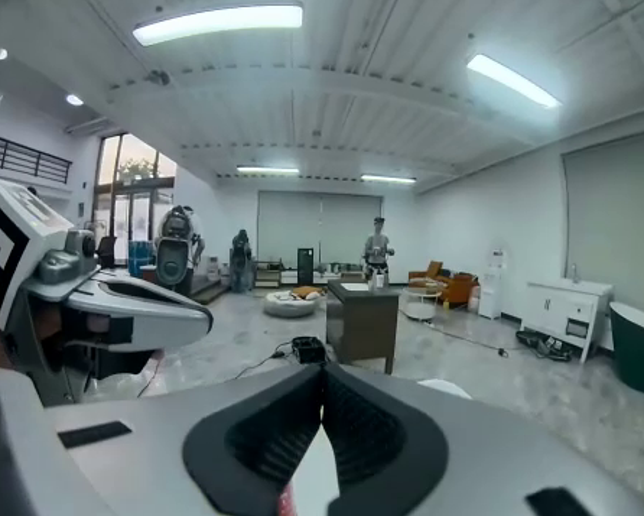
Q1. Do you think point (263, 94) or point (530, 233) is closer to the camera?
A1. point (263, 94)

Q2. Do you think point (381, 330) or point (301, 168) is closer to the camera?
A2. point (381, 330)

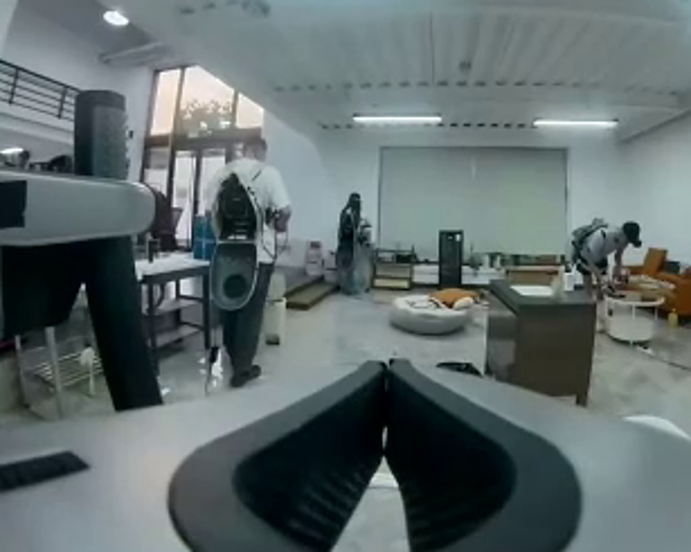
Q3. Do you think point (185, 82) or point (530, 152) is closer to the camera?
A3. point (530, 152)

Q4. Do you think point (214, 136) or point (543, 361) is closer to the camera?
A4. point (543, 361)

